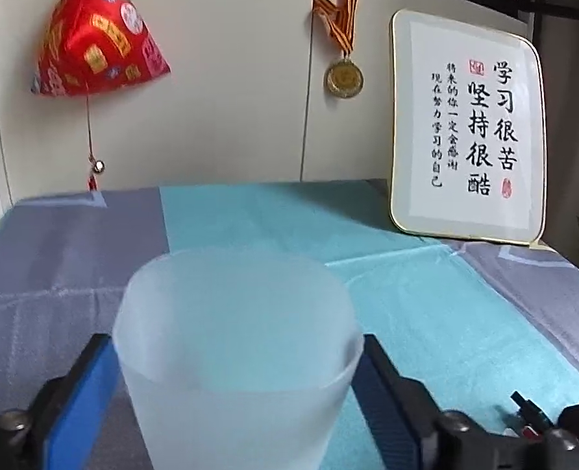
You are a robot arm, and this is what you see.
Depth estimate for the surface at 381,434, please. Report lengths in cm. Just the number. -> 8.9
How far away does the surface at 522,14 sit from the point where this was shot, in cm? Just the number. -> 68.9
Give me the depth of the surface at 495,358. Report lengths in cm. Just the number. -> 23.7
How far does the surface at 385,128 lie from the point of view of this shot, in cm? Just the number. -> 71.2
